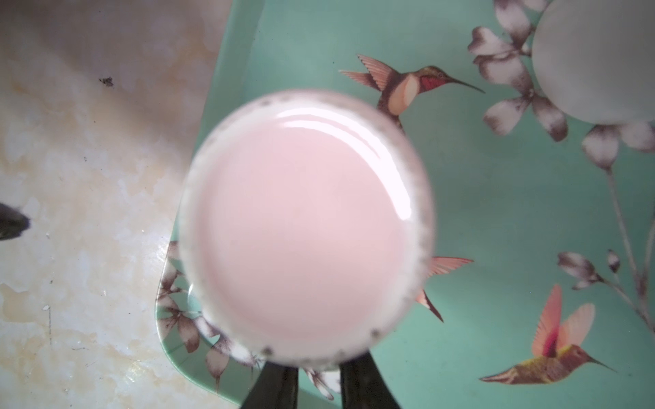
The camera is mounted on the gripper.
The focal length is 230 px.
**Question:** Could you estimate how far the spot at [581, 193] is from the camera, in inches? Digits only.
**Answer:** 5.1

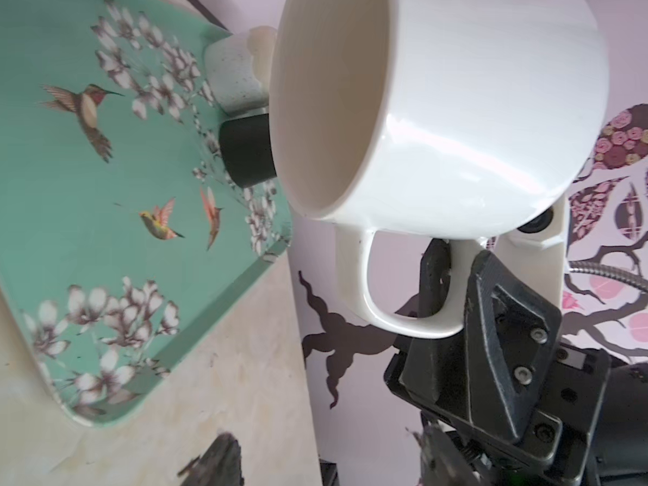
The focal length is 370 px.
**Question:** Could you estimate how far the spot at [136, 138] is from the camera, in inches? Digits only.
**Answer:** 13.0

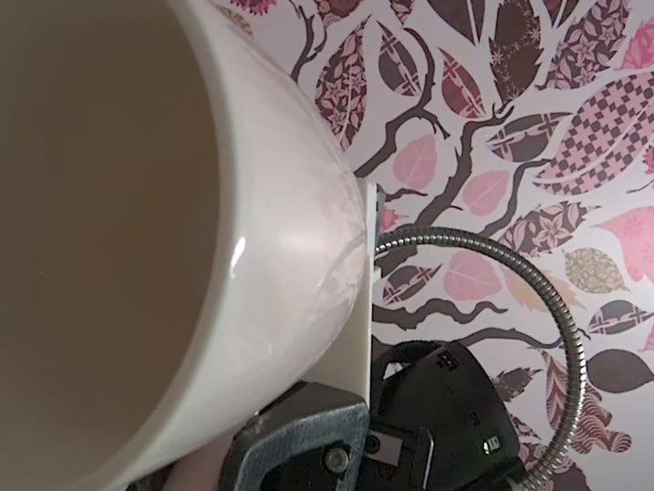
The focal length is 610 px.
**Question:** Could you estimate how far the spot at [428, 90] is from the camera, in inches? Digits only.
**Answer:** 26.3

